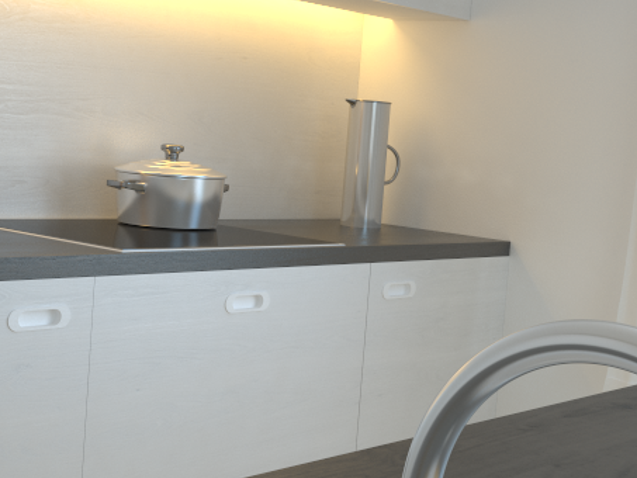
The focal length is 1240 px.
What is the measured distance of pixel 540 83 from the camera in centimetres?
331

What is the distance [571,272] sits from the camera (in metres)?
3.26

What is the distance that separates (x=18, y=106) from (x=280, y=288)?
735 mm

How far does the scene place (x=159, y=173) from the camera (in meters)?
2.88

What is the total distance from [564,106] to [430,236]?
1.64 ft

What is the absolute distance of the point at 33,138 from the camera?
2916 millimetres

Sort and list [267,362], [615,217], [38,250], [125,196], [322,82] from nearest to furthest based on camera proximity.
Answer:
[38,250] < [267,362] < [125,196] < [615,217] < [322,82]

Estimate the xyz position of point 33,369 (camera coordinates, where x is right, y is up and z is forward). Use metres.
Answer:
(-0.50, -0.23, 2.27)

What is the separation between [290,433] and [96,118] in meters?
0.89

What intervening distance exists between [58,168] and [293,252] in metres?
0.63

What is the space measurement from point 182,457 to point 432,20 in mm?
1576

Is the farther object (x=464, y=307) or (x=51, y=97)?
(x=464, y=307)

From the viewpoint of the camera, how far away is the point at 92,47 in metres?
3.01

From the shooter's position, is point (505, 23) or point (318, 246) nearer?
point (318, 246)

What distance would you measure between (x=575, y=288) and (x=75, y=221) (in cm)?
129

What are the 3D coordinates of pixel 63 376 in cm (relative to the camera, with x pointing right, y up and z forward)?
(-46, -25, 232)

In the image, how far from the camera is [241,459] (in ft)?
8.83

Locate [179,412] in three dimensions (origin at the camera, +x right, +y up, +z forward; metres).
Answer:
(-0.28, -0.35, 2.54)

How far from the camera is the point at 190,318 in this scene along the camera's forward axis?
254 cm

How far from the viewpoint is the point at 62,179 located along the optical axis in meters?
2.99

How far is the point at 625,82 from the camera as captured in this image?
3.14 meters

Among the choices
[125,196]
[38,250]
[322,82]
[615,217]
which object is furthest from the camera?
[322,82]

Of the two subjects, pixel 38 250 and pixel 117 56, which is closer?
pixel 38 250
